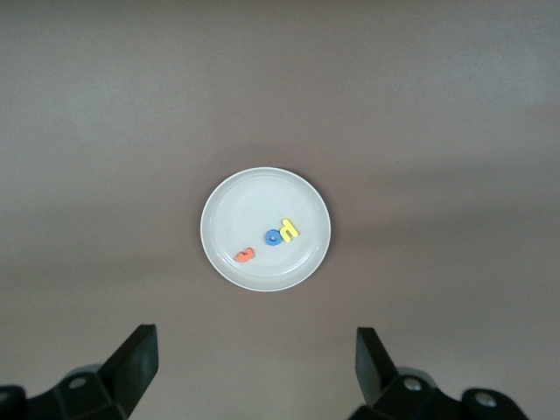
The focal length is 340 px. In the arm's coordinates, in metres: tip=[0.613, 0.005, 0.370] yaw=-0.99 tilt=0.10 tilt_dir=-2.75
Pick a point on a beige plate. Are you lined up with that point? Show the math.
Beige plate: pixel (227, 254)
Where the gripper would land: (277, 198)
Gap right in the image ~ -0.082 m
Gap up in the image ~ -0.090 m
Image right, in the arm's axes = (cos(yaw), sin(yaw)) = (cos(-0.99), sin(-0.99)) = (0.549, -0.836)
Image up, in the arm's axes = (-sin(yaw), cos(yaw)) = (0.836, 0.549)
Move = gap right * image right + gap up * image up = -0.082 * (0.549, -0.836) + (-0.090) * (0.836, 0.549) = (-0.120, 0.019) m
New position = tip + move = (0.613, 0.005) + (-0.120, 0.019) = (0.493, 0.024) m
Length of the move = sqrt((-0.120)**2 + 0.019**2) = 0.121 m
Lined up (within 0.02 m)? 0.121 >= 0.02, so no
